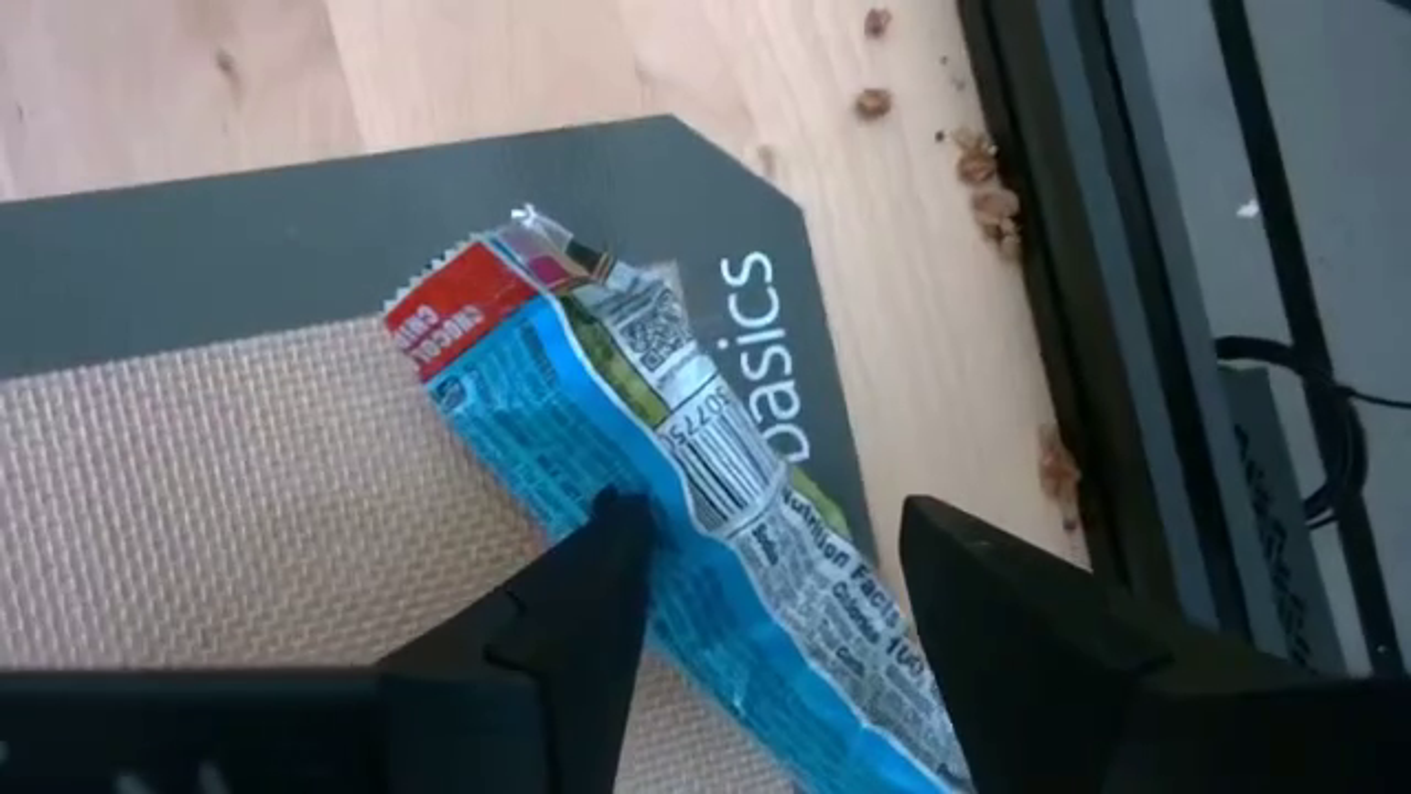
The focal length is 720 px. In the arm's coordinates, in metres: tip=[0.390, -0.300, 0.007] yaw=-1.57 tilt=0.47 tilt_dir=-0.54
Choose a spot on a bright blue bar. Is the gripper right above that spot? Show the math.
Bright blue bar: at (664, 497)
Going straight down, the gripper lands at: (757, 515)
Error right in the image: about -0.020 m
Error up in the image: about 0.005 m
Image right, in the arm's axes = (cos(yaw), sin(yaw)) = (cos(-1.57), sin(-1.57)) = (0.001, -1.000)
Image up, in the arm's axes = (-sin(yaw), cos(yaw)) = (1.000, 0.001)
Move = error right * image right + error up * image up = -0.020 * (0.001, -1.000) + 0.005 * (1.000, 0.001) = (0.005, 0.020) m
Target = tip + move = (0.390, -0.300) + (0.005, 0.020) = (0.395, -0.280) m
Length of the move = sqrt(0.005^2 + 0.020^2) = 0.021 m
Lined up (within 0.02 m)? 0.021 >= 0.02, so no
